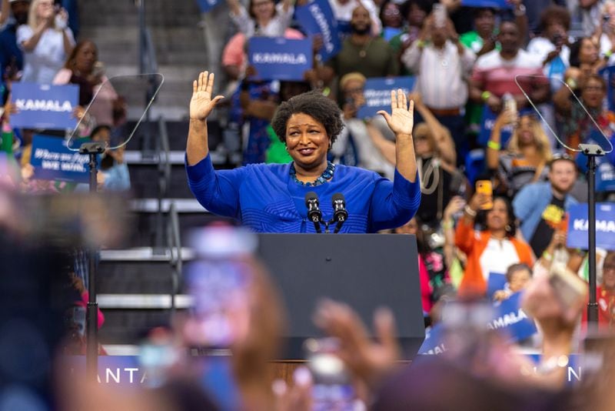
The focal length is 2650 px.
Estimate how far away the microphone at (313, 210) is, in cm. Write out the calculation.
Opposite edges: (311, 191), (316, 232)
Physical size across the line of sight ≈ 15.6 cm
Size in pixels = √((316 - 311)² + (232 - 191)²) = 41 px
Depth = focal length × physical size / size in pixels = 2650 × 15.6 / 41 = 1008.3 cm
